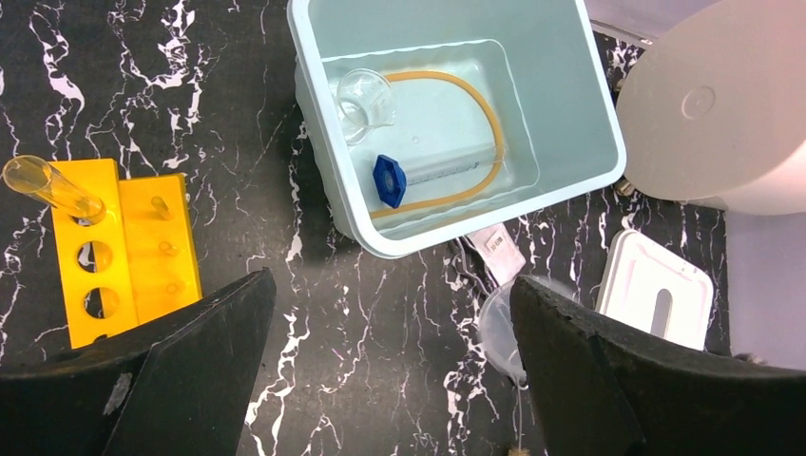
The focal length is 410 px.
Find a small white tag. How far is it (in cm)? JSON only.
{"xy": [490, 239], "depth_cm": 49.1}
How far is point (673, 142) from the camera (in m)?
0.500
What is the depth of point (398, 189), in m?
0.422
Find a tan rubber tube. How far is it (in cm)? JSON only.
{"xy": [410, 75], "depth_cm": 47.4}
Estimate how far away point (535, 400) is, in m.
0.123
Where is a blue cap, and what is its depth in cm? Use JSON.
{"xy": [387, 173], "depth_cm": 42.7}
